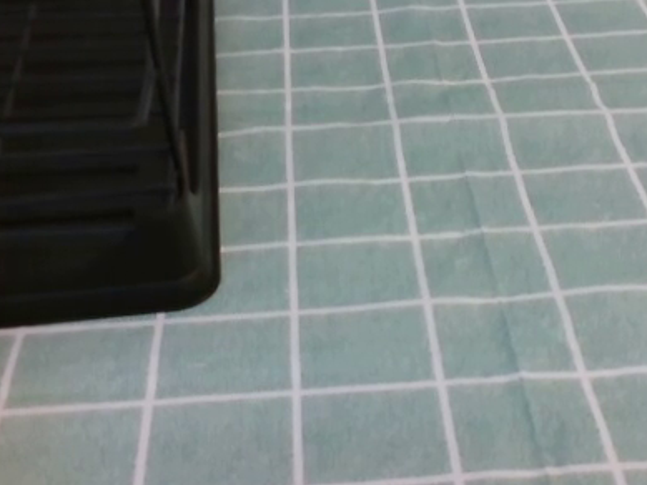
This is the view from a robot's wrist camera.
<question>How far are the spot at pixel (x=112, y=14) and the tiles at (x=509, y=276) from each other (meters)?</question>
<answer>About 0.273 m.</answer>
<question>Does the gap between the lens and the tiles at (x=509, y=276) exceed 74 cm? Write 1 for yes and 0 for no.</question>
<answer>0</answer>
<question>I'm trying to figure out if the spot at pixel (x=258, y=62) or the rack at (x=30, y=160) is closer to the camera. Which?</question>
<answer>Closer: the rack at (x=30, y=160)</answer>
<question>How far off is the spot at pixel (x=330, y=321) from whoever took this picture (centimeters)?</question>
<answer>The spot at pixel (x=330, y=321) sits about 38.3 cm away.</answer>
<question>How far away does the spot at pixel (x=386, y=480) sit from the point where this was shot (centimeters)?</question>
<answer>33.0 cm.</answer>
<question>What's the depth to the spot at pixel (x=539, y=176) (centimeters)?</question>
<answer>Its depth is about 44.6 cm.</answer>
